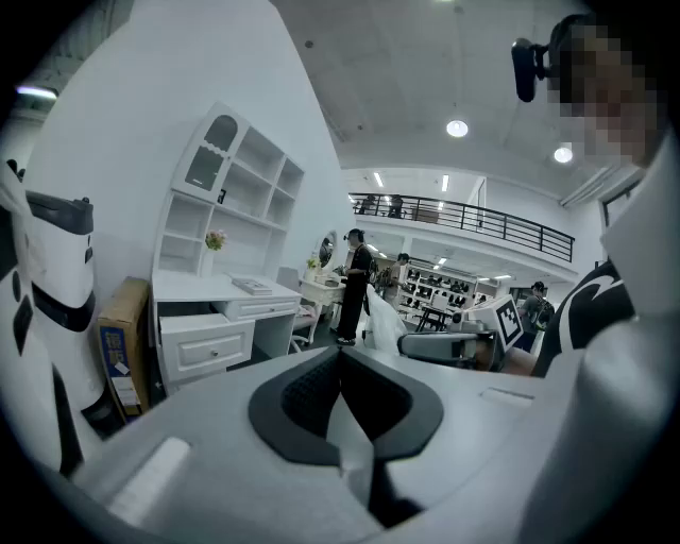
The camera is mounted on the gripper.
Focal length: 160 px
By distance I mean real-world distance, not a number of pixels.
1. Please determine how far apart pixel (309,299) and pixel (369,159) are.
5.07 metres.
2. Give a pixel on the open drawer, and its distance along the optical axis in meters.
(207,318), 0.73 metres
3. What's farther from the viewpoint: pixel (334,214) or pixel (442,274)?
Pixel (442,274).
